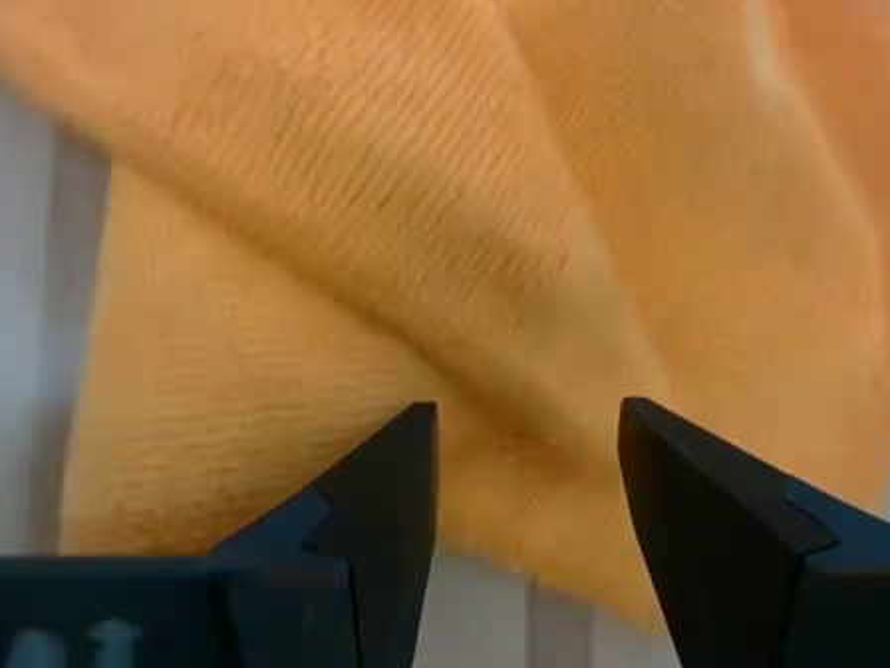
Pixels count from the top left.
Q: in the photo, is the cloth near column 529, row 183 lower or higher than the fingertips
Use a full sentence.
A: The cloth near column 529, row 183 is higher in the photo.
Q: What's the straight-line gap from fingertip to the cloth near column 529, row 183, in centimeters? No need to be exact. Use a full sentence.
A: Distance from the claw tips to the cloth near column 529, row 183 is estimated at 4 centimeters.
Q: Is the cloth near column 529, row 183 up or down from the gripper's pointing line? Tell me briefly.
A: It's up in the gripper's frame.
